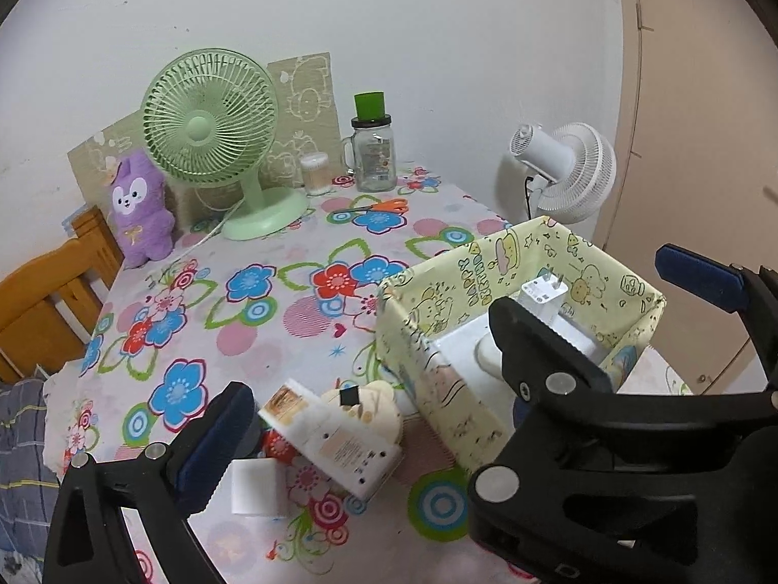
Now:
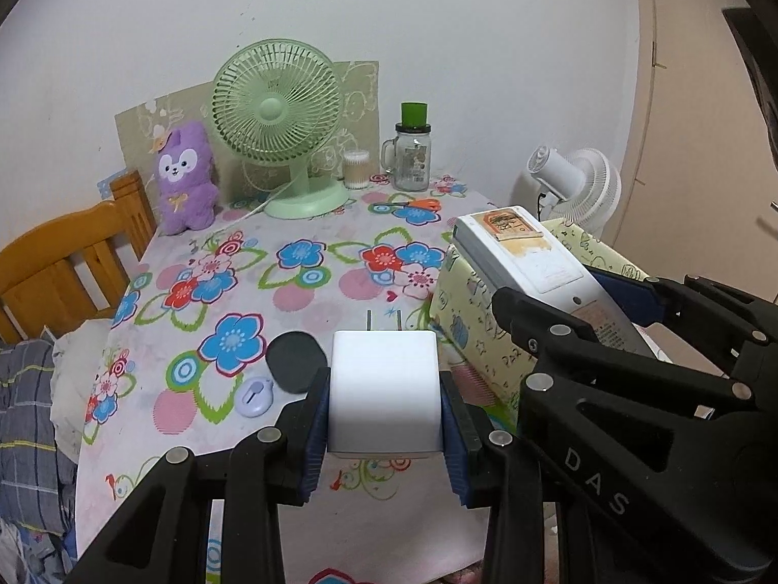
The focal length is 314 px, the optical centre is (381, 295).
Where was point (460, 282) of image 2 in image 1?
[395, 328]
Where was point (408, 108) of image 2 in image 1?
[362, 100]
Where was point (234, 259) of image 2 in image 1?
[186, 294]
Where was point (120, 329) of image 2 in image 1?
[86, 378]
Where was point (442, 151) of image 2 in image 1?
[412, 141]
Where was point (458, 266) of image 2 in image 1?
[391, 310]
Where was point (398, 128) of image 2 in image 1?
[355, 124]
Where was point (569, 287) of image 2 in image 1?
moved
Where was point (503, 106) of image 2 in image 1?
[478, 85]
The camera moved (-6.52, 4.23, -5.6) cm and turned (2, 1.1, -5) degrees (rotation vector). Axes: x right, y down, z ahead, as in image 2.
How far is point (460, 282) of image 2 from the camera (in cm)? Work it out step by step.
Same point in image 1: (395, 328)
Lens distortion: small
Corrected for the turn = (395, 328) rotated by (-2, -1.1, 5) degrees = (386, 340)
Shift in x = 386 - 460 = -74 px
Pixels from centre = 386 - 381 = 5 px
Depth = (focal length * move right - pixels from centre * move ahead) / shift = (314 * (-6.52) - 5 * (-5.6)) / (-74) = (-2047.28 - (-28)) / (-74) = -2019.28 / (-74) = 27.3 cm
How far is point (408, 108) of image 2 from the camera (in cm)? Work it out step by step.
Same point in image 1: (362, 100)
Lens distortion: too large to triangulate
Estimated depth ≈ 52.4 cm
